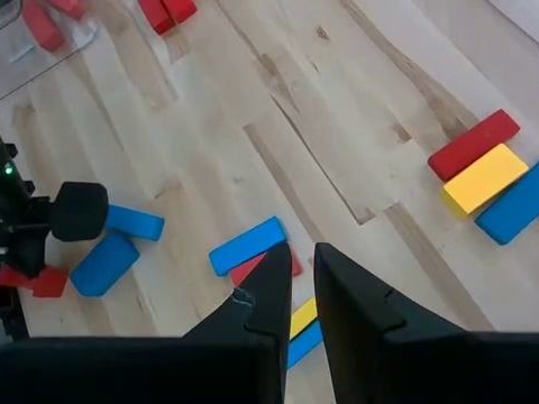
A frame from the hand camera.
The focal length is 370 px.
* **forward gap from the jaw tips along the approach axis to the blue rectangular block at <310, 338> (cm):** 14.5
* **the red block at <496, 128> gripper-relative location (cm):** right by 18.1 / up by 0.2 / forward by 22.0
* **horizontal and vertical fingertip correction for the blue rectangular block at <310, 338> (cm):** right by 1.8 / down by 15.7
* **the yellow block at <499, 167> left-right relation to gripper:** right
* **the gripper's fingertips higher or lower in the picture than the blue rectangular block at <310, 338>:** higher
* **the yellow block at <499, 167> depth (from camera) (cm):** 29.1
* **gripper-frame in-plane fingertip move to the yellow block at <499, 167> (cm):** right by 16.9 / down by 2.3
